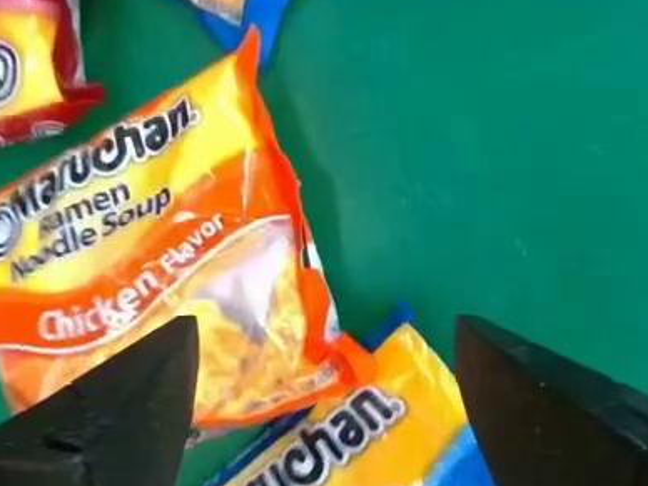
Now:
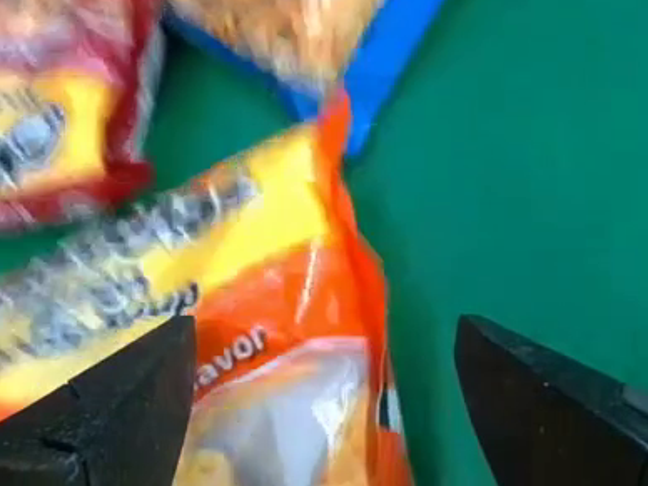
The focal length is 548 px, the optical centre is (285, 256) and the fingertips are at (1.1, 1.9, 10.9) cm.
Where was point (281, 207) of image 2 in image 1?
[219, 126]
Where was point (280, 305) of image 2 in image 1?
[230, 198]
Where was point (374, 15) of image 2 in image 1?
out of view
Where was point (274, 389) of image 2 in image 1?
[235, 257]
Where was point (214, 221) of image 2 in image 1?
[170, 139]
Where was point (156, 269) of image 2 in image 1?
[132, 179]
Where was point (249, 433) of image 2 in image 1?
[225, 284]
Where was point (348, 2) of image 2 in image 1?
out of view
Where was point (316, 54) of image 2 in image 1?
out of view
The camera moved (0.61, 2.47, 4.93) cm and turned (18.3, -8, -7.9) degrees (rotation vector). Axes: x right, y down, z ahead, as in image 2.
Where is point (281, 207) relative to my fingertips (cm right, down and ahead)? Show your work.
Same point in image 1: (219, 126)
Lens distortion: small
Without the rotation = (219, 126) rotated by (-18.3, 8, 7.9) degrees = (303, 301)
Parallax in y = 301 - 207 = 94 px
Pixels from centre = 301 - 256 = 45 px
Depth = (focal length * move down - pixels from centre * move ahead) / parallax = (548 * 2.47 - 45 * 4.93) / 94 = (1353.56 - 221.85) / 94 = 1131.71 / 94 = 12.0 cm
Right of the camera = (x - centre x) * depth / focal length = (281 - 285) * 12.0 / 548 = -0.1 cm
Down from the camera = (y - centre y) * depth / focal length = (207 - 256) * 12.0 / 548 = -1.1 cm
Offset = (right, down, depth) - fingertips = (-0.1, -1.1, 12.0) - (1.1, 1.9, 10.9) = (-1.2, -3.0, 1.1) cm
If I closed now, would that point be between the fingertips? no
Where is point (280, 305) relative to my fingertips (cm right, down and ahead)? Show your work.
Same point in image 1: (230, 198)
Lens distortion: small
Without the rotation = (230, 198) rotated by (-18.3, 8, 7.9) degrees = (303, 373)
Parallax in y = 373 - 305 = 68 px
Pixels from centre = 373 - 256 = 117 px
Depth = (focal length * move down - pixels from centre * move ahead) / parallax = (548 * 2.47 - 117 * 4.93) / 68 = (1353.56 - 576.81) / 68 = 776.75 / 68 = 11.4 cm
Right of the camera = (x - centre x) * depth / focal length = (280 - 285) * 11.4 / 548 = -0.1 cm
Down from the camera = (y - centre y) * depth / focal length = (305 - 256) * 11.4 / 548 = 1.0 cm
Offset = (right, down, depth) - fingertips = (-0.1, 1.0, 11.4) - (1.1, 1.9, 10.9) = (-1.2, -0.9, 0.5) cm
If I closed now, would that point be between the fingertips? maybe
